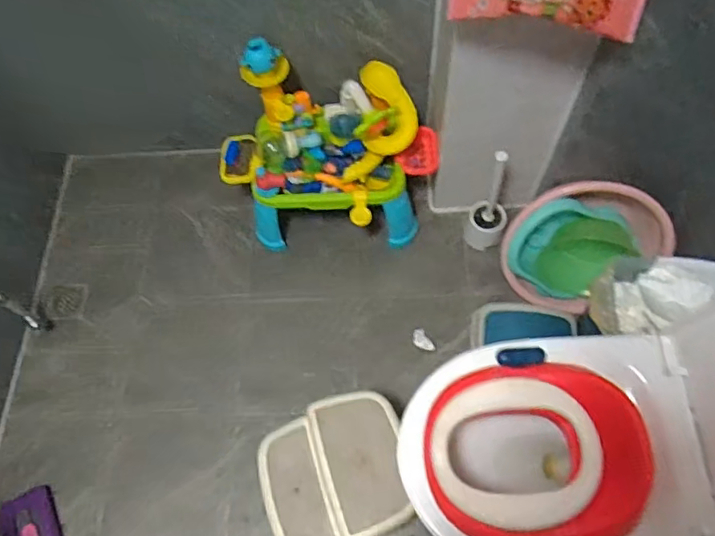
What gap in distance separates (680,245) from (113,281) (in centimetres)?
132.8

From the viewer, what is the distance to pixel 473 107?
48.86 inches

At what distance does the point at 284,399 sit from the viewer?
131.6 centimetres

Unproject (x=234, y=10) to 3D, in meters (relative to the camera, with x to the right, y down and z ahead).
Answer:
(-0.269, -0.565, 1.205)

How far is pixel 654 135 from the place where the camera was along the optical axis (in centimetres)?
104.8

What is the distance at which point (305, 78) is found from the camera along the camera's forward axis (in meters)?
1.278

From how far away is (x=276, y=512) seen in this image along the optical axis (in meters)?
1.078

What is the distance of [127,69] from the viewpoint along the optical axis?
4.646ft

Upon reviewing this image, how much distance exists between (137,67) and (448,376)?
1137mm

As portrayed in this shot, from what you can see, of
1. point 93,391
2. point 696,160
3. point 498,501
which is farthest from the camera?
point 93,391

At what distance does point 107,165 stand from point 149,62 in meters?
0.292

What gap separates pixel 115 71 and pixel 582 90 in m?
1.120

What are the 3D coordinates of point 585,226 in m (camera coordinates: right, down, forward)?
(0.503, -0.091, 1.210)

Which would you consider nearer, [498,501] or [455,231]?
[498,501]

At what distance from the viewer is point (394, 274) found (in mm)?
1381

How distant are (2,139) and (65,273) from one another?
1.141 feet

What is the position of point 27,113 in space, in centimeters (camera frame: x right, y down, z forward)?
(-81.0, -37.9, 134.8)

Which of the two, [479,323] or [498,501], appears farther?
[479,323]

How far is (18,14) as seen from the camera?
1.250 m

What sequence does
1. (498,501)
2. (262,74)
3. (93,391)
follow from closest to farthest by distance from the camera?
(498,501) < (262,74) < (93,391)

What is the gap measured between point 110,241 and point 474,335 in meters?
0.960

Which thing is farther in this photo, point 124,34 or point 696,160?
point 124,34

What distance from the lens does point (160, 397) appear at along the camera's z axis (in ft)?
4.315
